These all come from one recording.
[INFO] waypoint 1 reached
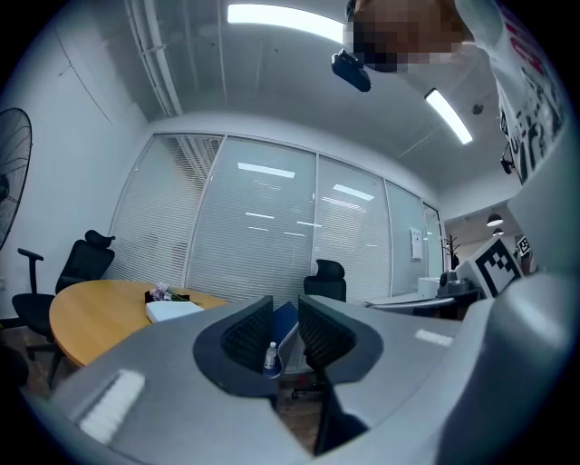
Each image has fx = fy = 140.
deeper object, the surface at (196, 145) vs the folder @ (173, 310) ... The surface at (196, 145).
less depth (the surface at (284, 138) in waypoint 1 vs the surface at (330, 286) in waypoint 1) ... The surface at (330, 286) in waypoint 1.
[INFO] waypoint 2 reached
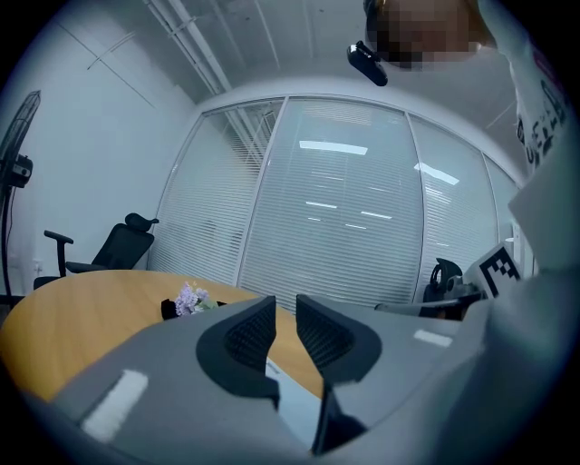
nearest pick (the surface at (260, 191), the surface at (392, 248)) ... The surface at (392, 248).
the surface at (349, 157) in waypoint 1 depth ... 1.64 metres.
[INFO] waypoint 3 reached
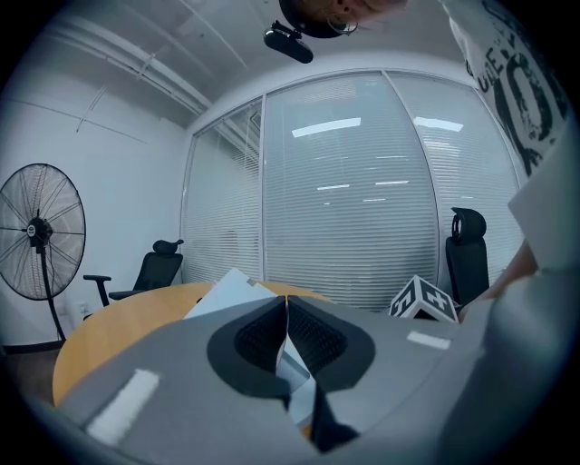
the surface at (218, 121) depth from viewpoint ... 1.23 metres.
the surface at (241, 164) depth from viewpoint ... 1.03 metres.
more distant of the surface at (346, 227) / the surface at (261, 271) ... The surface at (261, 271).
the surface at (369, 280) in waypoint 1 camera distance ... 1.34 metres.
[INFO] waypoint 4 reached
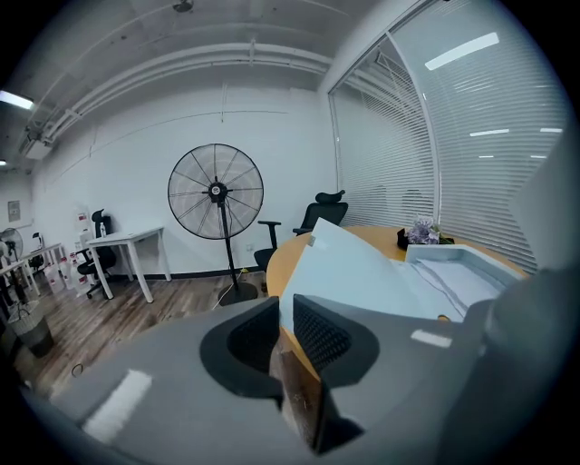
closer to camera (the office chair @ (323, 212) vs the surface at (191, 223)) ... The surface at (191, 223).
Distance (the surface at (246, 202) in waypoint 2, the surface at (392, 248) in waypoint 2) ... 0.94 metres.
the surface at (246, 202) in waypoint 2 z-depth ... 0.88 metres.
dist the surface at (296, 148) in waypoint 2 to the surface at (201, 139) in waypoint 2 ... 1.05 metres.
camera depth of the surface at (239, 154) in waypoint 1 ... 1.33 metres.
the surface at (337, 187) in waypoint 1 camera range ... 1.48 metres.
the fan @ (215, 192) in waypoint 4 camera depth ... 1.00 metres.
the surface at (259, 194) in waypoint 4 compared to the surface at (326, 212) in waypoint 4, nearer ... The surface at (259, 194) in waypoint 4.
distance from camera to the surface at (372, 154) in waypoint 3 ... 0.68 metres.
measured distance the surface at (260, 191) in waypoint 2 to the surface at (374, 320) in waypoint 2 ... 0.90 metres.
